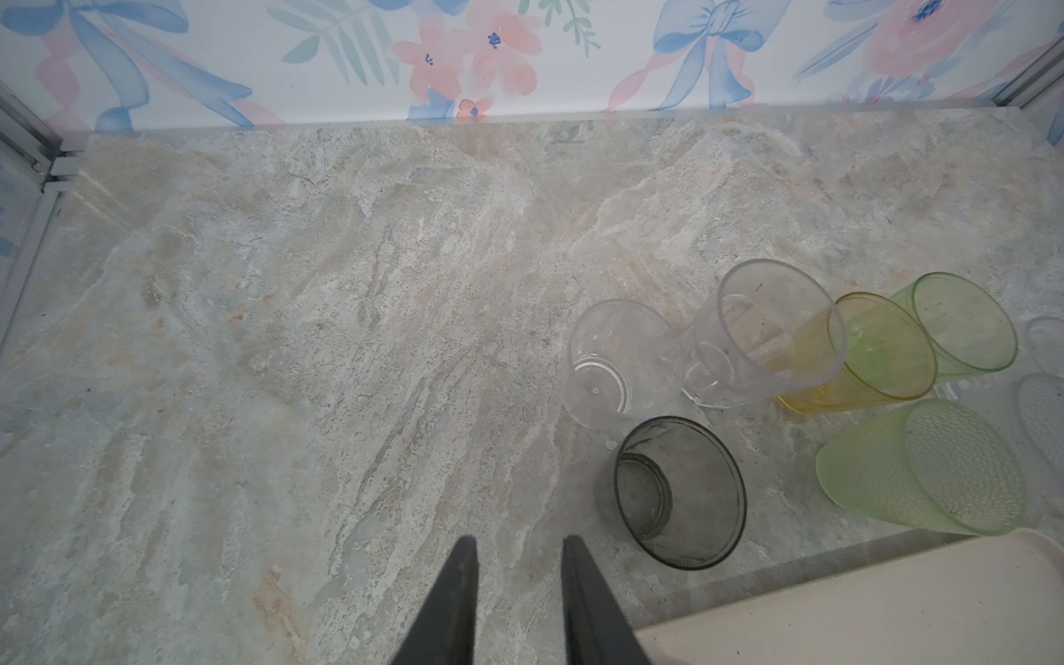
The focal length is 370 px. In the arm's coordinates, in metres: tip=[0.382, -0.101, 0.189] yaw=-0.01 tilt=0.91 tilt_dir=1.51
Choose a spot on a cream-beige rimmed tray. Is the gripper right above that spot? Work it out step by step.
Cream-beige rimmed tray: at (966, 603)
Going straight down, the gripper lands at: (501, 541)
Error right in the picture ≈ 0.331 m
Error up in the picture ≈ -0.040 m
Picture right, in the arm's axes = (cos(yaw), sin(yaw)) = (cos(-0.01), sin(-0.01)) = (1.000, -0.010)
Picture up, in the arm's axes = (-sin(yaw), cos(yaw)) = (0.010, 1.000)
Move = error right · picture right + error up · picture up = 0.331 · (1.000, -0.010) + (-0.040) · (0.010, 1.000) = (0.331, -0.043) m
Target = tip + move = (0.382, -0.101) + (0.331, -0.043) = (0.713, -0.144) m
Length of the move = √(0.331² + (-0.043)²) = 0.334 m
Lined up (within 0.02 m)? 0.334 ≥ 0.02, so no
